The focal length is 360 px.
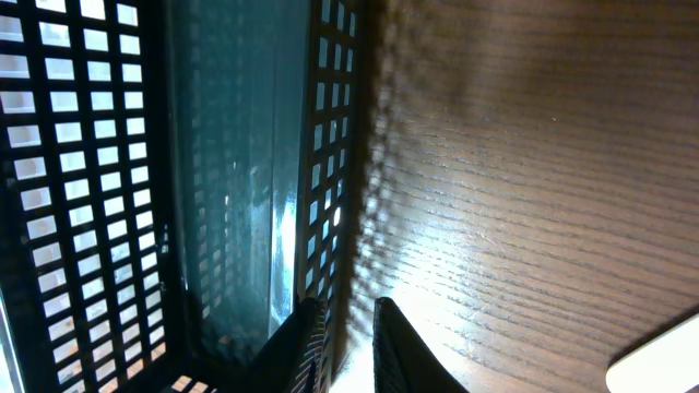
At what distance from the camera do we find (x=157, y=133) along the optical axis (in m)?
0.177

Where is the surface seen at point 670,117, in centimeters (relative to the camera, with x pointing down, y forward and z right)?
(-2.7, 12.2, 11.2)

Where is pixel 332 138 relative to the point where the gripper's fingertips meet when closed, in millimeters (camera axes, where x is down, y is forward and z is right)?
(-57, 41, -5)

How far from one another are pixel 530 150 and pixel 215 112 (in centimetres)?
14.2

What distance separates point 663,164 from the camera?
12.6 cm

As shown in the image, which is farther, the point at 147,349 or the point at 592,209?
the point at 147,349

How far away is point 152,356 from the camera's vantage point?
199 mm

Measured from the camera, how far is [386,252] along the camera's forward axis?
0.171 meters

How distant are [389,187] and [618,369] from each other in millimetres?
124

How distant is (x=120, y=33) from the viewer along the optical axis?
0.149 metres

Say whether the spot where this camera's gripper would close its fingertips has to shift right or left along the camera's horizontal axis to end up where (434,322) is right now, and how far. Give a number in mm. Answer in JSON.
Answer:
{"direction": "right", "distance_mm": 43}

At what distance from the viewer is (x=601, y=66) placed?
12.4cm

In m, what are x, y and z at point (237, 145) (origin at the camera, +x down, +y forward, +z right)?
(-0.024, 0.173, -0.053)

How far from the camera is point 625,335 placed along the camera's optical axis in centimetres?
14.5

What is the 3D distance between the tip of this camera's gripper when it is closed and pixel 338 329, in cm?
10.2

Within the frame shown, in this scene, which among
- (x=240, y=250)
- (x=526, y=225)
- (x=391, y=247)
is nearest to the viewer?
(x=526, y=225)

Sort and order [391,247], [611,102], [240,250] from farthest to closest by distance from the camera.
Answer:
[240,250]
[391,247]
[611,102]

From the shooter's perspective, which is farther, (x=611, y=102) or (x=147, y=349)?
(x=147, y=349)

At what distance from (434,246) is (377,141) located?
0.178 feet

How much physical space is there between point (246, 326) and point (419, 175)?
0.439 feet

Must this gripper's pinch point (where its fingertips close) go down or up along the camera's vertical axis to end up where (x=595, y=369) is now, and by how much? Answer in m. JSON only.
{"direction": "down", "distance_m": 0.041}

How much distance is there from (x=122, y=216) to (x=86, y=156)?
35 millimetres

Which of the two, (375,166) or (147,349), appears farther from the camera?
(147,349)

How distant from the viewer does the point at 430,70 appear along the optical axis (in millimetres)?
143

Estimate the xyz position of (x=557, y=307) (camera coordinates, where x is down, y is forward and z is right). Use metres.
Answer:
(0.048, 0.151, 0.091)

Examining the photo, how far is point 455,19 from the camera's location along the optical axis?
13.6 centimetres
